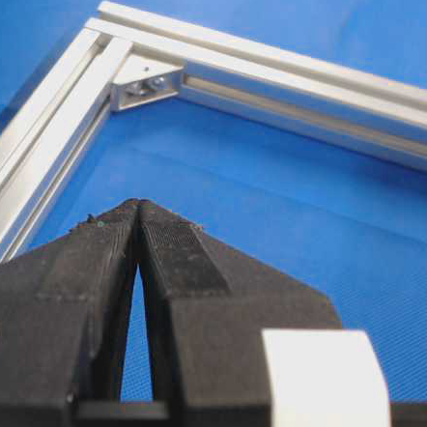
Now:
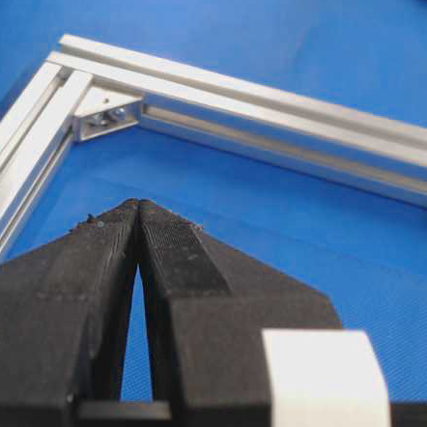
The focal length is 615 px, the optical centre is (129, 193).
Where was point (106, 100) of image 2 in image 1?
[146, 69]
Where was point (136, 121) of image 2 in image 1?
[176, 91]
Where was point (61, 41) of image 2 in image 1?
[100, 7]
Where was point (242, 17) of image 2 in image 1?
out of view
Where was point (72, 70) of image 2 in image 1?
[111, 37]
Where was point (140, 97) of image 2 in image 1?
[181, 66]
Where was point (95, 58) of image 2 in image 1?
[134, 25]
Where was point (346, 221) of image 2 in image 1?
[392, 200]
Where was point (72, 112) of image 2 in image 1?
[111, 80]
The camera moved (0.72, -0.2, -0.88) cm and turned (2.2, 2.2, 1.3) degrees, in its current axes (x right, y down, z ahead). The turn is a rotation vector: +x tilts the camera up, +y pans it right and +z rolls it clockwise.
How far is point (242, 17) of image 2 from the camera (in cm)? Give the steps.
In image 1: out of view, so can't triangulate
Depth ≈ 43.3 cm
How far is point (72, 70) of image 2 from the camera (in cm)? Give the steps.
In image 1: (111, 37)
Lens distortion: small
With the camera's turn undone = (111, 37) rotated by (-2.2, -2.2, -1.3) degrees = (84, 62)
Shift in x = 84 - 72 = 12 px
Pixels from centre = 84 - 129 = -45 px
Depth = (focal length * move right - pixels from centre * move ahead) / shift = (615 * 0.72 - (-45) * (-0.88)) / 12 = (442.8 - 39.6) / 12 = 403.2 / 12 = 33.6 cm
